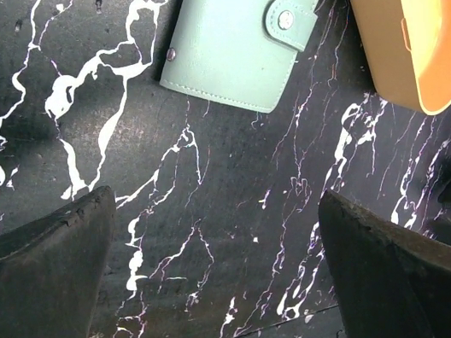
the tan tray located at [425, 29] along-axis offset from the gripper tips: 187 millimetres
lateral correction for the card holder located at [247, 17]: Right: 15 millimetres
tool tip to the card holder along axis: 88 millimetres
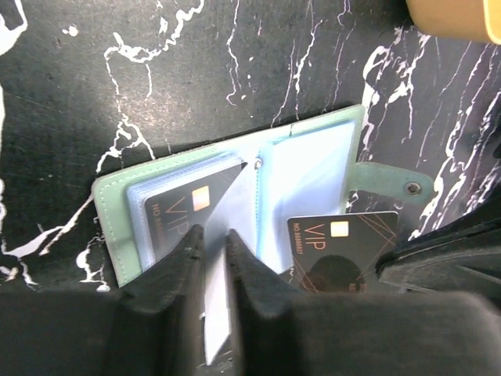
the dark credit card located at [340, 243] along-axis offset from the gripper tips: 13 millimetres
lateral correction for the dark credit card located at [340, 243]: Right: 68 millimetres
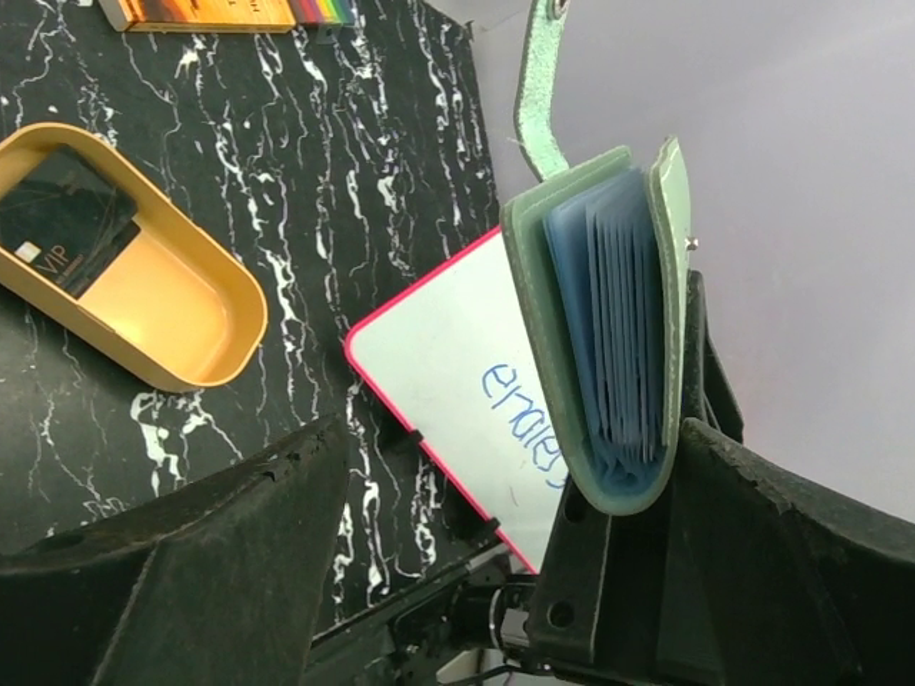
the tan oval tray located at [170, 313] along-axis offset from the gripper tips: 225 millimetres
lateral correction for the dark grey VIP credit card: Left: 282 millimetres
